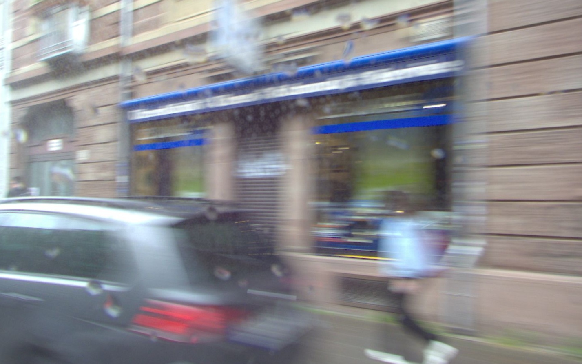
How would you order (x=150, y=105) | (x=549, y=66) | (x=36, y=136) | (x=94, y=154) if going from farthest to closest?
1. (x=36, y=136)
2. (x=94, y=154)
3. (x=150, y=105)
4. (x=549, y=66)

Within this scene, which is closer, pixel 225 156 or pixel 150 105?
pixel 225 156

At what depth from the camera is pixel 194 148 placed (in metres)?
7.47

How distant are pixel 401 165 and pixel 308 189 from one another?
1.33 metres

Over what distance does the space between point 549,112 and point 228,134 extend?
13.6 feet

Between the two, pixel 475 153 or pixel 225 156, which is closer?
pixel 475 153

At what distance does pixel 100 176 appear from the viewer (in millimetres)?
7466

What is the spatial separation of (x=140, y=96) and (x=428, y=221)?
5779 millimetres

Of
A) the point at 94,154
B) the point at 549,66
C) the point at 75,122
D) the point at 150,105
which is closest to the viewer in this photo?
the point at 549,66

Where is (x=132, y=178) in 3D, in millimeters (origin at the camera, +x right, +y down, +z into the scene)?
(-2967, -71, 7258)

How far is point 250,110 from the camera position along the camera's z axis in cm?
645

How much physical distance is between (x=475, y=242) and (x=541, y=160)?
1028 mm

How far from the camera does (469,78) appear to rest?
15.9ft

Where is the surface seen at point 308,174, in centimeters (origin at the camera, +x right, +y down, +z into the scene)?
(24, -9, 568)

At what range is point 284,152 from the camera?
240 inches

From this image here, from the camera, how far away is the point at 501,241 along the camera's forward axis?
4.43 meters

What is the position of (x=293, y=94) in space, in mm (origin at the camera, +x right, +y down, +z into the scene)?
(20, -1175, 5647)

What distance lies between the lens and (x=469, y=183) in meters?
4.75

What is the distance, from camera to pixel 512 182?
14.5 ft

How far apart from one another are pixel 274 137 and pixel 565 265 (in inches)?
151

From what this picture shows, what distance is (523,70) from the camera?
4473 millimetres

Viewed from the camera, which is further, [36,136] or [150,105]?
[36,136]

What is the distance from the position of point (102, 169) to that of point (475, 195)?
20.8ft
